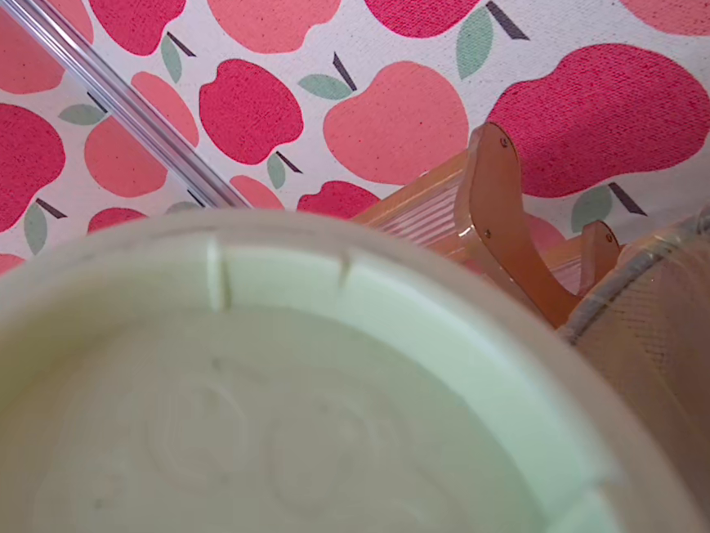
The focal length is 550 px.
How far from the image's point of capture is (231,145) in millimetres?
800

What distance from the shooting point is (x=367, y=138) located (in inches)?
27.10

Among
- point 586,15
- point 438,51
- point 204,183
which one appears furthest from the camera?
point 204,183

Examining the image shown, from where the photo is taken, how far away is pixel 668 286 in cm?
29.2

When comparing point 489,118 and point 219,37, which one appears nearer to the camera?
point 489,118

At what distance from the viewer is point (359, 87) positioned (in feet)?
2.091

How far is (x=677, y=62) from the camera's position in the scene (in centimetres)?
49.9

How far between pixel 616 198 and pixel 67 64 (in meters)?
0.729

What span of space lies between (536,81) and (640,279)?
0.311m

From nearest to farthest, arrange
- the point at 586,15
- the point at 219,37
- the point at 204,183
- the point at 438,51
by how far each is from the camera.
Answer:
1. the point at 586,15
2. the point at 438,51
3. the point at 219,37
4. the point at 204,183

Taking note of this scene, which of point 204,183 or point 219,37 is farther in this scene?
point 204,183

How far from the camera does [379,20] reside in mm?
572

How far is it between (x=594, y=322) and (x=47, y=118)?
751 mm

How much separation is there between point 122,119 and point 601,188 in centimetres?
64.4

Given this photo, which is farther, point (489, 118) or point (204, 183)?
point (204, 183)

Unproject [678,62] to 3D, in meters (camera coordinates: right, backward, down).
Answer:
(0.241, -0.499, -0.146)

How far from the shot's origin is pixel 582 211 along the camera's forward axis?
0.633m

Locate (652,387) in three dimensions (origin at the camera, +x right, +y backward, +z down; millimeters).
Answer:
(138, -300, 56)

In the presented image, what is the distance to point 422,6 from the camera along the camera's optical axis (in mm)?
546

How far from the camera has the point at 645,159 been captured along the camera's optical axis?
56.6cm

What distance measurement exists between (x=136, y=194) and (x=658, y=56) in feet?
2.133

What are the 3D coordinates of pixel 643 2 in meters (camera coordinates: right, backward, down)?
(0.207, -0.478, -0.183)

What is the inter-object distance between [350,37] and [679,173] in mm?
325
